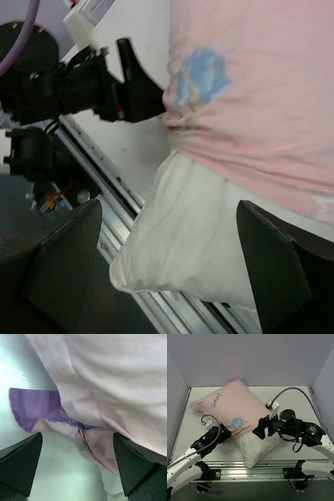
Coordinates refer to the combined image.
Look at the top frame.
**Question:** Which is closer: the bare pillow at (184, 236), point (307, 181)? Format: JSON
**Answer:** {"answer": "point (307, 181)"}

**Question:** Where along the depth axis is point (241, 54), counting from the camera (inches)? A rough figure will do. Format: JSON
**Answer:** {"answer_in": 11}

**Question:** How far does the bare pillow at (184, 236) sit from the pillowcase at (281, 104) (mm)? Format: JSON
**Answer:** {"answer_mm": 168}

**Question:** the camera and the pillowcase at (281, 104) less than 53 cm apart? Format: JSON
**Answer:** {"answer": true}

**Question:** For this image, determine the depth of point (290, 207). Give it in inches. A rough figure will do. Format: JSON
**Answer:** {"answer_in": 10}

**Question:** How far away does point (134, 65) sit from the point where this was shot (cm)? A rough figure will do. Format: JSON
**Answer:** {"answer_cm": 32}

